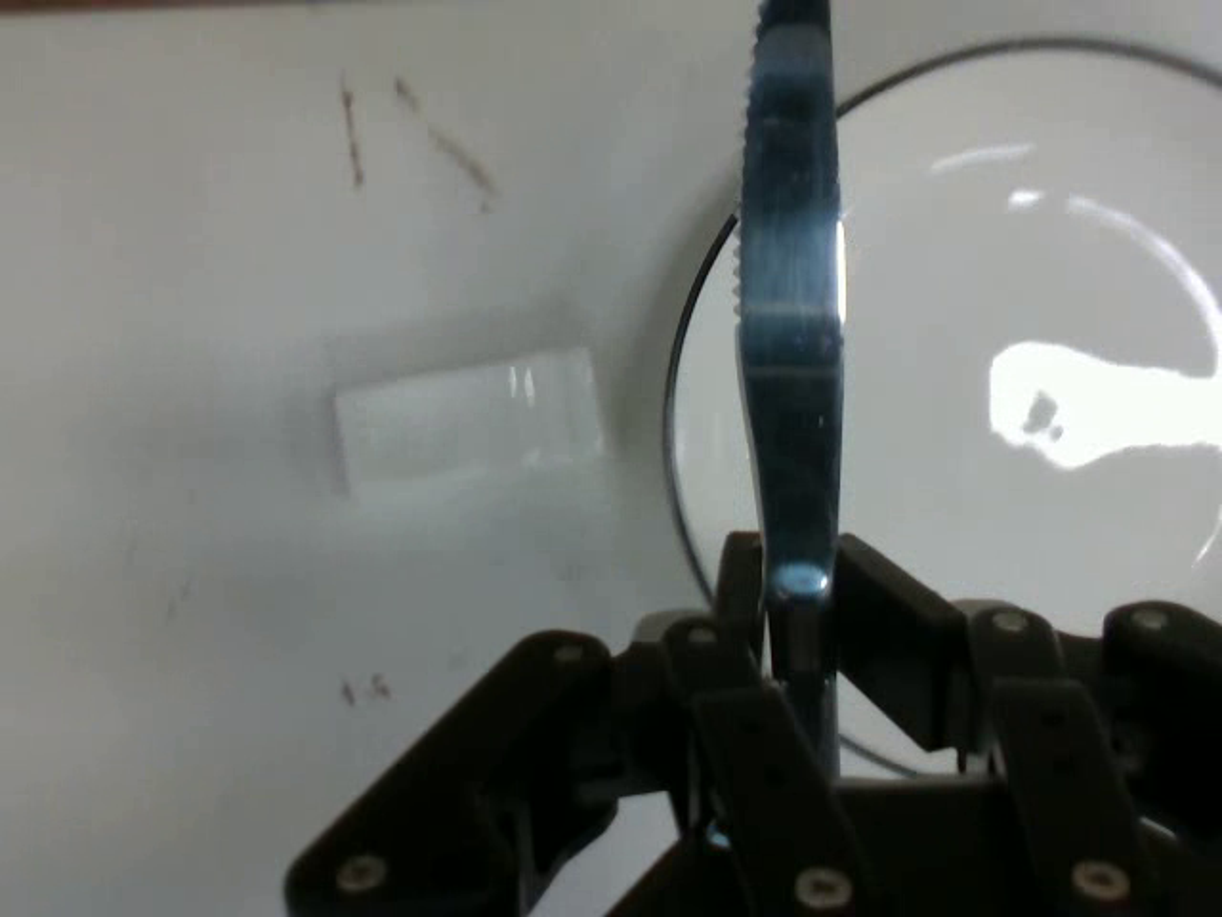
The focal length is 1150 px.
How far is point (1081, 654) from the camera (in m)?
0.152
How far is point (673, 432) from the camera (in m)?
0.290
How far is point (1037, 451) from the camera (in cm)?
30.9
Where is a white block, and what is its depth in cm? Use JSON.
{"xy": [470, 421], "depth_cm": 30.5}
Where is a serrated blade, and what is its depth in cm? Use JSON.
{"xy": [789, 287], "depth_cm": 14.0}
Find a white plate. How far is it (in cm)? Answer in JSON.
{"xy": [1033, 402], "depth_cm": 30.9}
